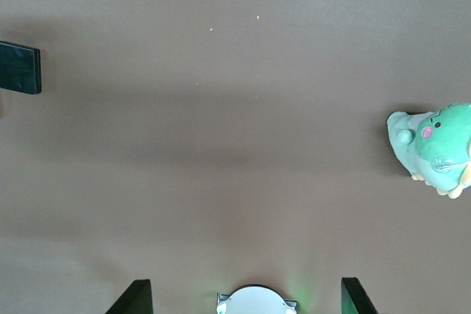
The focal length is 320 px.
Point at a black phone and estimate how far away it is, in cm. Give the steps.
Location: (19, 59)
Opposite edges: (20, 45), (20, 92)
Apparent span = 92 - 45 = 47 px
Actual span ≈ 8.5 cm
Distance = focal length · actual span / apparent span = 320 · 8.5 / 47 = 57.9 cm
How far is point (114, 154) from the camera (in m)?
0.648
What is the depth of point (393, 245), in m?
0.679
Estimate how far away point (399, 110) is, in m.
0.578
